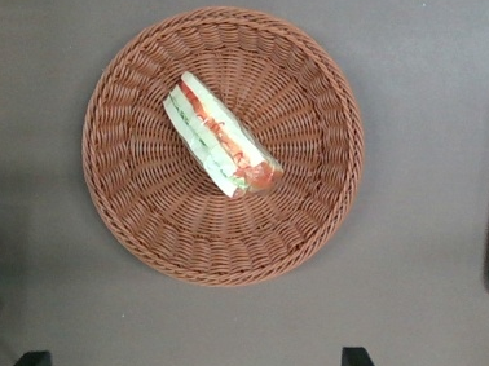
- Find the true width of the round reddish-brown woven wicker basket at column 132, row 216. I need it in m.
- 0.292 m
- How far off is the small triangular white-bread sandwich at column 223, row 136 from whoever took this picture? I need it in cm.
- 47.2 cm
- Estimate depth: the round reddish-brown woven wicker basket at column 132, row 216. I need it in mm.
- 547 mm
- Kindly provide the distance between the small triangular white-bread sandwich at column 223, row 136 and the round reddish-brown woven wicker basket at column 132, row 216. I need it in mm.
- 155 mm
